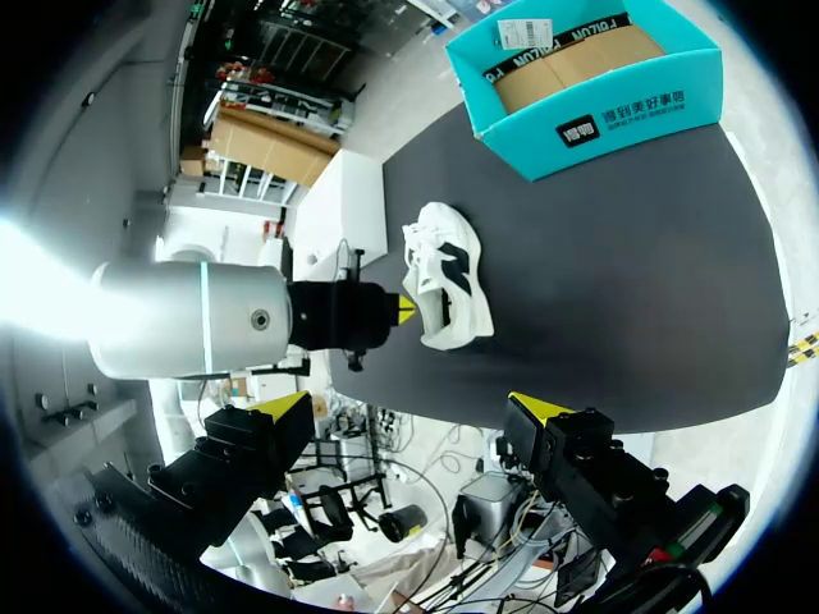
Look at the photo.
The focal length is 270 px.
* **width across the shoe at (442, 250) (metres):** 0.131
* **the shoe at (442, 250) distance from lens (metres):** 0.457
